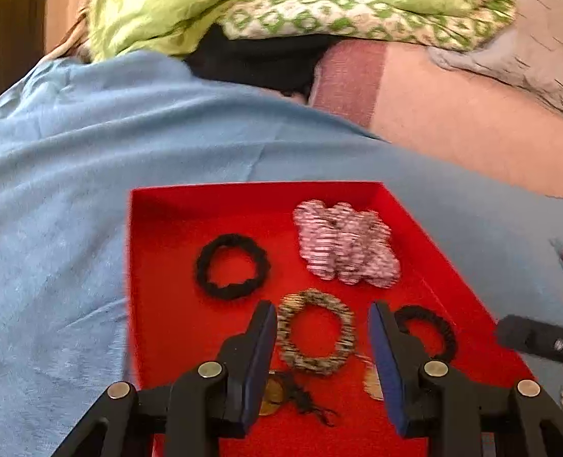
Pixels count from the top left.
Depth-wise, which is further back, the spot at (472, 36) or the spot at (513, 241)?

the spot at (472, 36)

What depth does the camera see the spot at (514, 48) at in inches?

15.5 inches

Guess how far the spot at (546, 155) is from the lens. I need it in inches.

19.1 inches

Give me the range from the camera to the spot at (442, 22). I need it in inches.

16.4 inches

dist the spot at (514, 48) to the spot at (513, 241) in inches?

15.2 inches

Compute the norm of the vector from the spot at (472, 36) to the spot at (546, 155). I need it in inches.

12.2 inches

